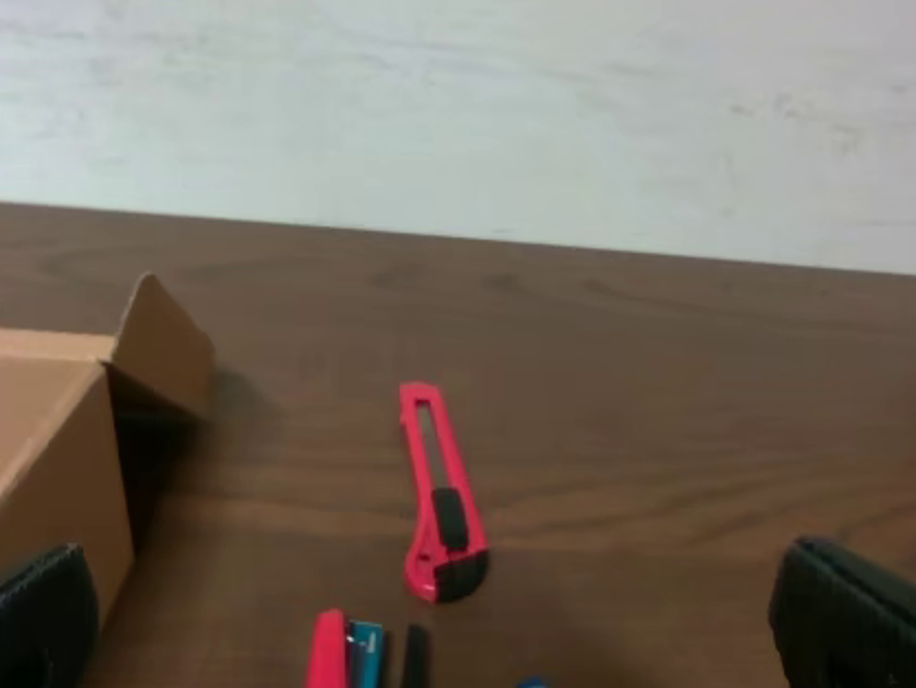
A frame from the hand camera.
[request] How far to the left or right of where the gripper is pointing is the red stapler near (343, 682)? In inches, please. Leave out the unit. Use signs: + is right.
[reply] -1.1
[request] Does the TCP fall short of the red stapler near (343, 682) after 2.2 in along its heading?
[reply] yes
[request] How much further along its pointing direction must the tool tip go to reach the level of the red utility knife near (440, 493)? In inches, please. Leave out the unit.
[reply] 8.0
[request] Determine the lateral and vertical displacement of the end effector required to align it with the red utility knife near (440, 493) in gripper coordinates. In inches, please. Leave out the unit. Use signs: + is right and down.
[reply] 0.2, 5.3
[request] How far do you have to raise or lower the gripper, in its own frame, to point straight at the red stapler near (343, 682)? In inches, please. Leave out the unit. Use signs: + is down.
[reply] 5.2
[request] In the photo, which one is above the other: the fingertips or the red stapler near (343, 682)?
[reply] the fingertips
